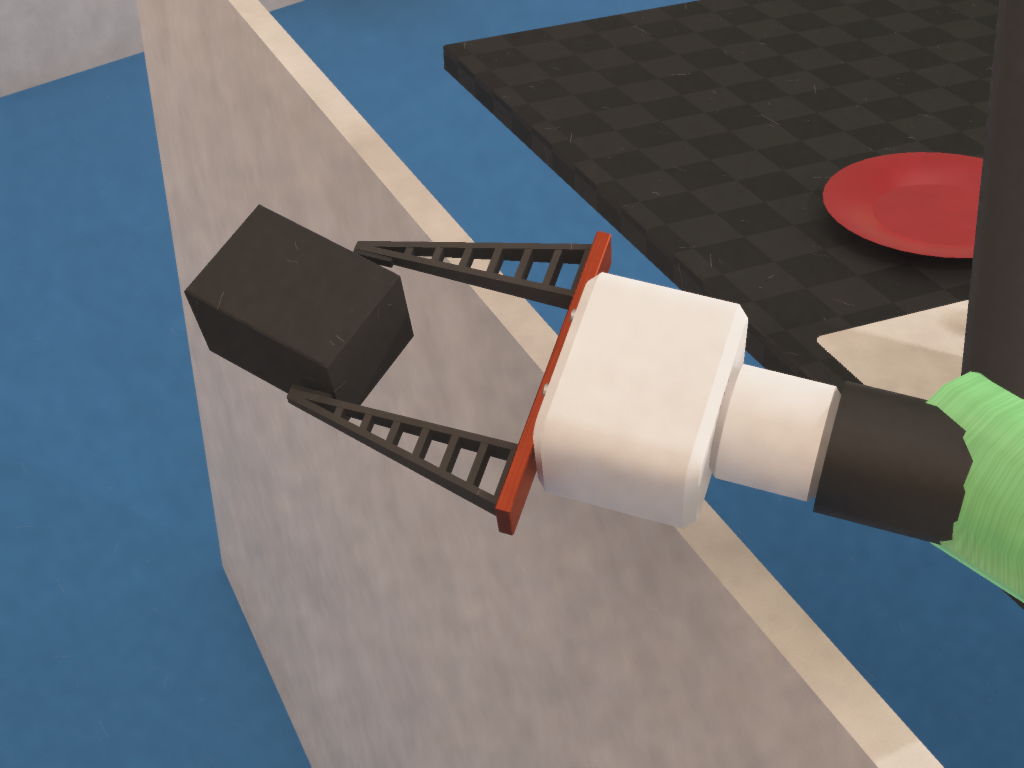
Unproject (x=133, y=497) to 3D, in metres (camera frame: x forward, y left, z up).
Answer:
(2.090, 0.491, -0.147)

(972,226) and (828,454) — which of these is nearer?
(828,454)

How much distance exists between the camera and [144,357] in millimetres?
2380

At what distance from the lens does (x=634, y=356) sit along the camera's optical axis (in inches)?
23.30

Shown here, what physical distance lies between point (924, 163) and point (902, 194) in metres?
0.05

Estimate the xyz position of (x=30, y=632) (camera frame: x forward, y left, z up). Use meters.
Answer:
(1.873, 0.560, -0.289)

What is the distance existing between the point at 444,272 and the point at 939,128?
989mm

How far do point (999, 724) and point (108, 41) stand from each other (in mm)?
2384

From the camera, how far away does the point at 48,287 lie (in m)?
2.56

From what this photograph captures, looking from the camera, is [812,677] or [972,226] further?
[972,226]

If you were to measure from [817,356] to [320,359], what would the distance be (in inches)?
25.56

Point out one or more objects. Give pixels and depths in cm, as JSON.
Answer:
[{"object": "plate", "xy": [910, 201], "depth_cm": 138.2}]

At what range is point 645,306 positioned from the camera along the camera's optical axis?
1.977 feet

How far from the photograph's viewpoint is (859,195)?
1382 millimetres

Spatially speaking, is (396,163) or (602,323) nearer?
(602,323)

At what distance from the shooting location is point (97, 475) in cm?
213.2

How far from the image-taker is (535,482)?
0.80m

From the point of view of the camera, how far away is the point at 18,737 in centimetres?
173.1
